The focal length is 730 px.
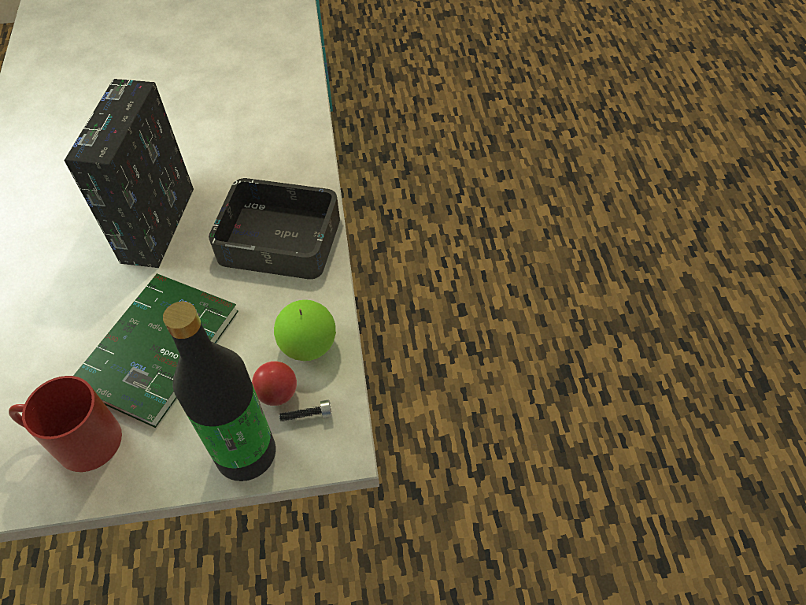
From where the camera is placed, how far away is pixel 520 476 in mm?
1867

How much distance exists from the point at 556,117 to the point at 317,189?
1773mm

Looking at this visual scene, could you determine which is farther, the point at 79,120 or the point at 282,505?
the point at 282,505

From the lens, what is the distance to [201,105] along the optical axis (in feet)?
4.246

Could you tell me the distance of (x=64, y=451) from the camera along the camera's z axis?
0.849m

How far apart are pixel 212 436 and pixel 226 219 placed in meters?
0.407

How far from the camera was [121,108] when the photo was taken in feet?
3.191

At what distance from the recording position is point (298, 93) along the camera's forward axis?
1307mm

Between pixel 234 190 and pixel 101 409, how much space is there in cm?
39.3

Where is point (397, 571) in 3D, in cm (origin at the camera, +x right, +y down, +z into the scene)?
(-1.2, 63.9, 173.8)

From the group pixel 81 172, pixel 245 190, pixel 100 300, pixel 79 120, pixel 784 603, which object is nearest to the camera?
pixel 81 172

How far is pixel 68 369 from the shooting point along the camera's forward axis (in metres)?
0.984

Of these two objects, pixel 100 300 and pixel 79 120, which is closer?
pixel 100 300

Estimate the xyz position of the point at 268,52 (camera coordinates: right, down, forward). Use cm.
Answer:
(-25.5, -47.2, 137.8)

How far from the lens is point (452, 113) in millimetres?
2680

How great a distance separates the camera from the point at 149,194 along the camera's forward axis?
40.33 inches

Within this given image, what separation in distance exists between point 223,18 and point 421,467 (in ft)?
3.787
